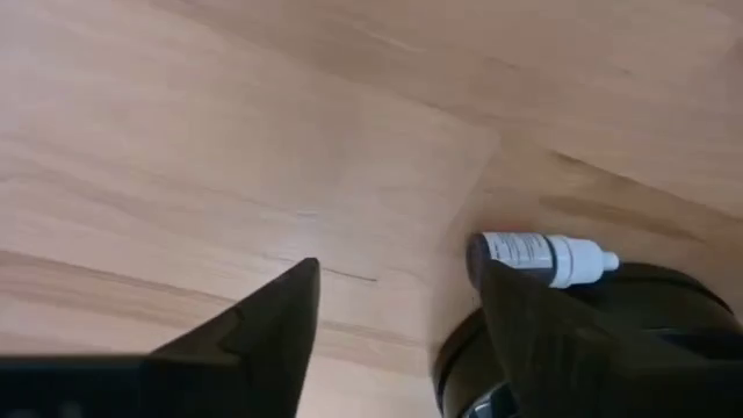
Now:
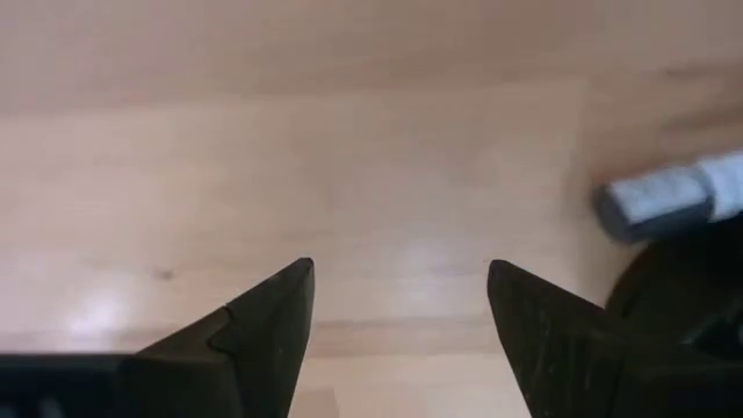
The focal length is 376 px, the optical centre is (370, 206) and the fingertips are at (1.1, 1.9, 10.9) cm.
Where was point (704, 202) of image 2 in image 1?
[550, 267]
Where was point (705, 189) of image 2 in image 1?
[552, 257]
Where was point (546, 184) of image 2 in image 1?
[437, 216]
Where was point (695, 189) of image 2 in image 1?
[546, 257]
